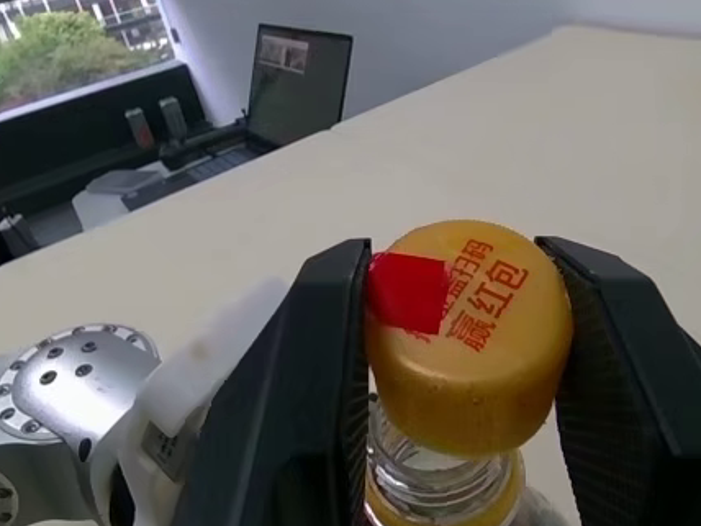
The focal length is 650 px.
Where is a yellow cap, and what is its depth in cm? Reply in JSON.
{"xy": [469, 392], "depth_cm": 7.4}
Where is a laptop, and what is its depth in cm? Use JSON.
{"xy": [302, 66], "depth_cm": 92.4}
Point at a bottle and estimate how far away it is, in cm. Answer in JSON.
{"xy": [457, 523], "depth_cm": 9.1}
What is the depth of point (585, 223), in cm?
44.5
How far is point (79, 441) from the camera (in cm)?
20.8
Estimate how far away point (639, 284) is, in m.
0.08
